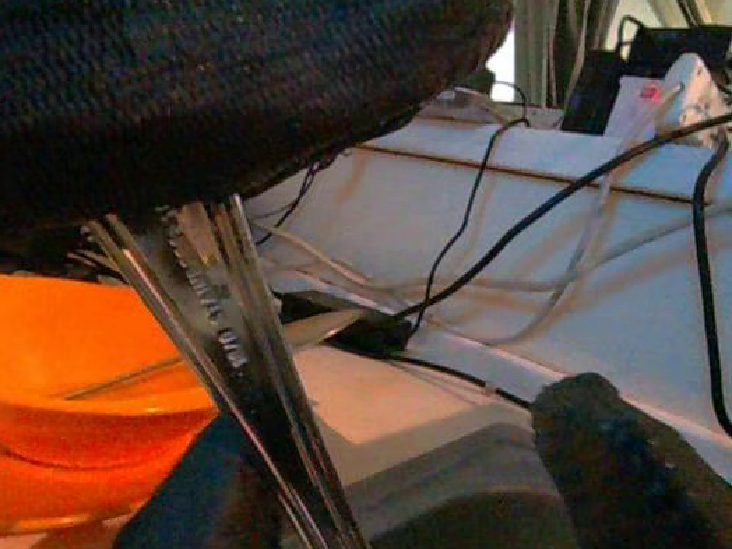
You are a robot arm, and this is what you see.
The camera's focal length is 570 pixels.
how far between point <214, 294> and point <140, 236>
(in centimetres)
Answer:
Approximately 1.1 centimetres.
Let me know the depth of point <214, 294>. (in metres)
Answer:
Maybe 0.071 metres.
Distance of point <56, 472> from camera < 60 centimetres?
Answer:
yes
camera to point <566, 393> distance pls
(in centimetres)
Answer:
Point <566, 393> sits about 9.7 centimetres away.
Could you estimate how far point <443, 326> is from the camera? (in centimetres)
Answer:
It's roughly 56.4 centimetres from the lens.
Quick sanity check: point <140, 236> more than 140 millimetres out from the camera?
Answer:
no
